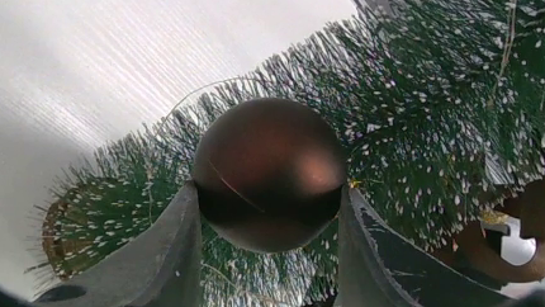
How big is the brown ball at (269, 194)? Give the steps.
True size ≈ 4.5 cm
Edge pixels: (269, 98), (269, 251)
Size in pixels = 251 - 98 = 153 px
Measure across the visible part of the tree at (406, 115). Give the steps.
True size ≈ 8.3 cm
Edge pixels: (348, 21), (471, 219)
Size in pixels = √((471 - 348)² + (219 - 21)²) = 233 px
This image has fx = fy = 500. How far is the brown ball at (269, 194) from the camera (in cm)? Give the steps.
Distance from the camera = focal length · true size / size in pixels = 500 · 4.5 / 153 = 14.7 cm
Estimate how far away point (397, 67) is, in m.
0.17
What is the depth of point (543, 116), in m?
0.16
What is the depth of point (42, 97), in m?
0.36
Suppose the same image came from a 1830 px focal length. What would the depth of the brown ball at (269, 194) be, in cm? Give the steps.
Distance from the camera = focal length · true size / size in pixels = 1830 · 4.5 / 153 = 53.8 cm
